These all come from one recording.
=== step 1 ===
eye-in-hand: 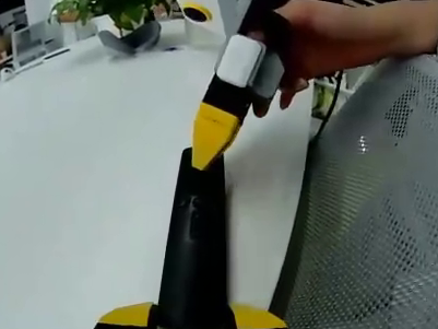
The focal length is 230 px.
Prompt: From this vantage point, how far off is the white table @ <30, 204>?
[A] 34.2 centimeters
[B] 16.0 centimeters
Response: [B]

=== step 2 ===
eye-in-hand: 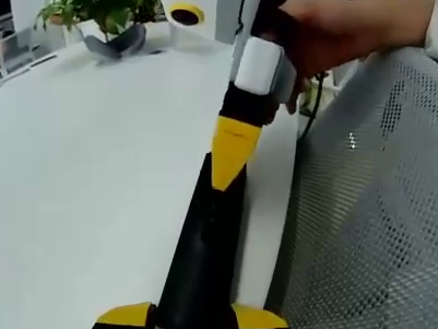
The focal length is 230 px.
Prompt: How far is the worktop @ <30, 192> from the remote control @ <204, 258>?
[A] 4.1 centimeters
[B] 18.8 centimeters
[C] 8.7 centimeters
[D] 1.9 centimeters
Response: [B]

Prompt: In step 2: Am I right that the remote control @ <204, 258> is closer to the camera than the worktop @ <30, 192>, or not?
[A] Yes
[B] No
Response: [A]

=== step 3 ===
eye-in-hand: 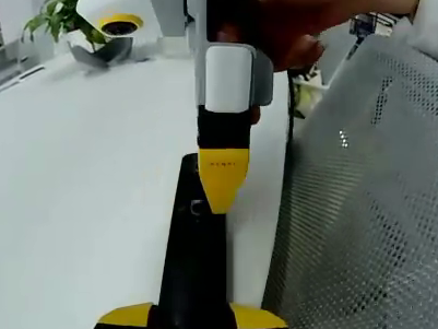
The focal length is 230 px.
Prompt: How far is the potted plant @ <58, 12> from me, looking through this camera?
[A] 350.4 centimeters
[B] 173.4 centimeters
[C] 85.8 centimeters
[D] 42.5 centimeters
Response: [D]

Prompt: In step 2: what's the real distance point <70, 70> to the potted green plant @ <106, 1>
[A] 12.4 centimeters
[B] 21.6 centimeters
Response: [B]

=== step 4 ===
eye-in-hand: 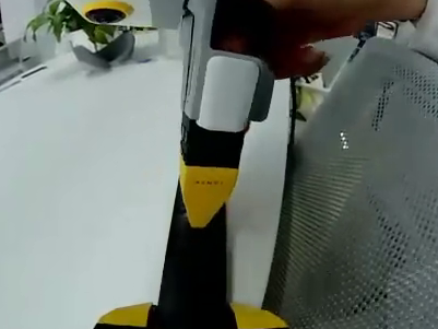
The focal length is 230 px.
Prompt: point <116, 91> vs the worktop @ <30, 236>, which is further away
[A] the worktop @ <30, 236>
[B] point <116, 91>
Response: [B]

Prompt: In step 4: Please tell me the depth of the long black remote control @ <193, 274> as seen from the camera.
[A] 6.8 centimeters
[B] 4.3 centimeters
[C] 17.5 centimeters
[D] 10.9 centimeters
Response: [D]

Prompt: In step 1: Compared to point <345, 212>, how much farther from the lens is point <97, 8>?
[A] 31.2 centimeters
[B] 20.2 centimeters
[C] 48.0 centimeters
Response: [A]

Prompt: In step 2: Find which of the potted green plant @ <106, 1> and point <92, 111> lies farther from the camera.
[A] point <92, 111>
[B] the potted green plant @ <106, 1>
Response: [B]

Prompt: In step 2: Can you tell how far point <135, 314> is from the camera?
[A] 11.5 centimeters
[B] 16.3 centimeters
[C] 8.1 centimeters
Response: [C]

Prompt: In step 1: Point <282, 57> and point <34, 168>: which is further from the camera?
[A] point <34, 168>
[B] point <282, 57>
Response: [A]

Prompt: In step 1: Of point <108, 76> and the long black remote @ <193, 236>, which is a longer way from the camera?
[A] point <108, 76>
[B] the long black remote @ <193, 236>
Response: [A]

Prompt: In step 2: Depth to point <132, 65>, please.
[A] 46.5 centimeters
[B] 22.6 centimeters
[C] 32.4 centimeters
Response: [A]

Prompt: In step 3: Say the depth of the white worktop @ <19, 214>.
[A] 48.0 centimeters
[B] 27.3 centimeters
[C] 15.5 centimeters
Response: [C]

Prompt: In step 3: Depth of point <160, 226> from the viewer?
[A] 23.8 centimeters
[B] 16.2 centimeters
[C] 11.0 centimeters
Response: [B]

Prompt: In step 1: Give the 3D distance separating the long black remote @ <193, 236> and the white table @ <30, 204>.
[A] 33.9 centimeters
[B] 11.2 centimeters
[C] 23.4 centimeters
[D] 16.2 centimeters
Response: [D]

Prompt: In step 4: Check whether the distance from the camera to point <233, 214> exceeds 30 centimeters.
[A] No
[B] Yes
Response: [A]

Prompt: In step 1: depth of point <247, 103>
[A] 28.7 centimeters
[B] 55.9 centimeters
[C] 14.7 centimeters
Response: [C]

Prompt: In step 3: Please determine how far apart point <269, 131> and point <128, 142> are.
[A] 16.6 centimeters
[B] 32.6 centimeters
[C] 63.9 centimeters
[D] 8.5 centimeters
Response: [A]

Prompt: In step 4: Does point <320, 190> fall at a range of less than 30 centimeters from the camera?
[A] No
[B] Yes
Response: [B]

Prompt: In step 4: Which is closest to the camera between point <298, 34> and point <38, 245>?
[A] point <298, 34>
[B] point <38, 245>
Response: [A]

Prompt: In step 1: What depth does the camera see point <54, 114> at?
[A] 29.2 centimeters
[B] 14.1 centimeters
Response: [A]

